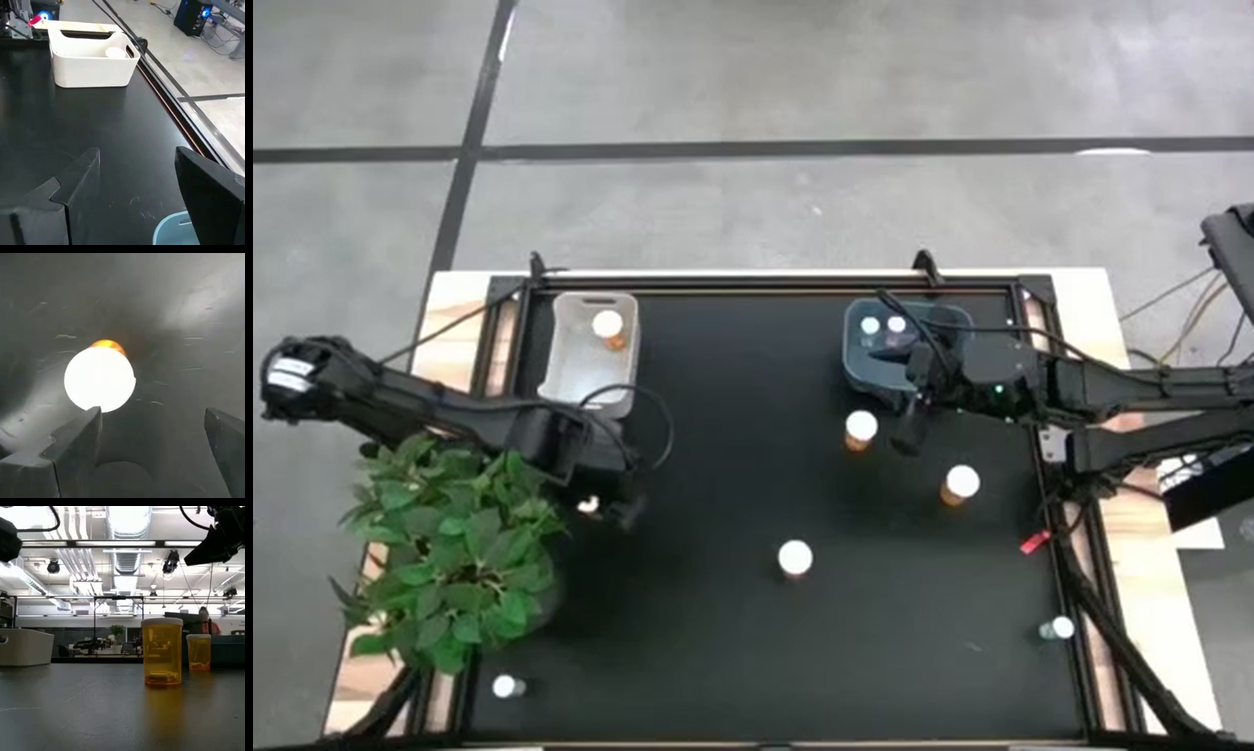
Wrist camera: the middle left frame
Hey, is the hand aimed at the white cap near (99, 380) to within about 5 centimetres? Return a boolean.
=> True
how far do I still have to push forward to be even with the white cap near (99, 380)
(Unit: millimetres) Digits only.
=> 37
